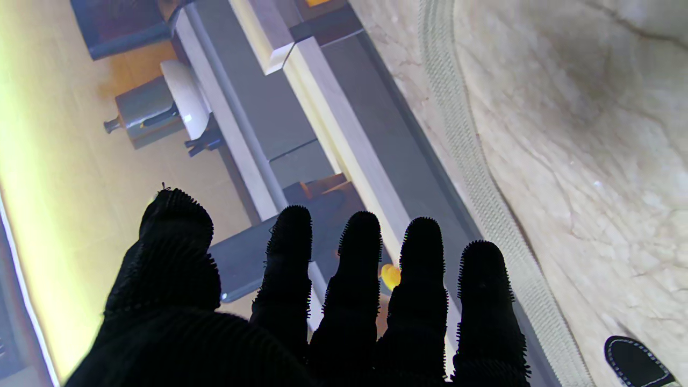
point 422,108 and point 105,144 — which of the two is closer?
point 422,108

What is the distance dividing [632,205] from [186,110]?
530 millimetres

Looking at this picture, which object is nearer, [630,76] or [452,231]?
[630,76]

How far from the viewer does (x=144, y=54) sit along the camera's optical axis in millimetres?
483

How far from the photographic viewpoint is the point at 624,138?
162 mm

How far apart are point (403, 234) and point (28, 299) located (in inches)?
22.03

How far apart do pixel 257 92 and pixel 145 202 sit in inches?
9.53

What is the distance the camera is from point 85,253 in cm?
43.1

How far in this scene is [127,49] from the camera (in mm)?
484

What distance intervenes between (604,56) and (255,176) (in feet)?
1.314

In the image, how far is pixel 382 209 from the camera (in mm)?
443

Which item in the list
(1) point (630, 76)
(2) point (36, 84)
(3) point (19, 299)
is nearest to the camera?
(1) point (630, 76)

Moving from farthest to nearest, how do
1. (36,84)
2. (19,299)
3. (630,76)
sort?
(36,84) > (19,299) > (630,76)

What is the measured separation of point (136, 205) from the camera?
1.448 feet

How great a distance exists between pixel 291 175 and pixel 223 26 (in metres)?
0.284

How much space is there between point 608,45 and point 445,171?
311 millimetres

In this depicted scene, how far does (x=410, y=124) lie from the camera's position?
0.468 meters

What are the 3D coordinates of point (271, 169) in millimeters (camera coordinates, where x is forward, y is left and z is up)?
(452, 100, 52)

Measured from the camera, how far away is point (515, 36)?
200mm

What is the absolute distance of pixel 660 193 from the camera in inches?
6.17

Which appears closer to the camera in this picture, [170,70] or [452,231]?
[452,231]

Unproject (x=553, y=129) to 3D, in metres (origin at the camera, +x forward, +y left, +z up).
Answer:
(0.208, -0.155, 0.053)

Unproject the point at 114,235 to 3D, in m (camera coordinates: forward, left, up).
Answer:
(0.435, 0.330, -0.048)
